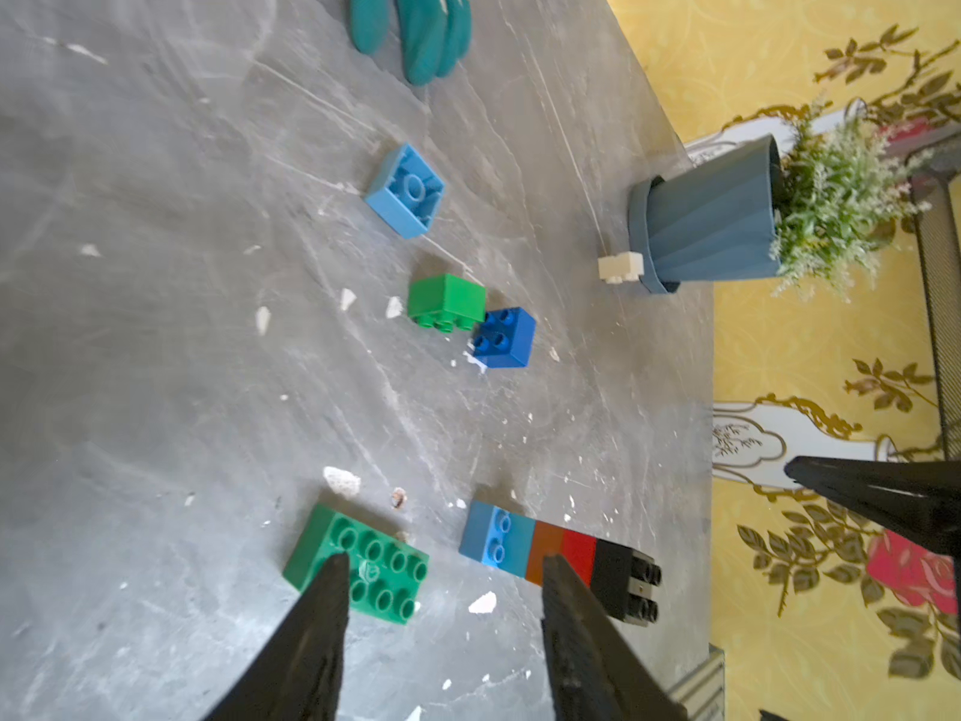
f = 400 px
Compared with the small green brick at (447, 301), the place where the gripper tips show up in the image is lower.
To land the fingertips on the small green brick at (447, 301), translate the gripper 0.4cm to the right, 1.4cm up and 13.6cm forward.
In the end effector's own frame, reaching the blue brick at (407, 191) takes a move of 1.8cm to the left, 6.1cm up and 16.9cm forward.
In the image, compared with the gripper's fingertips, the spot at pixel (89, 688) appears lower.
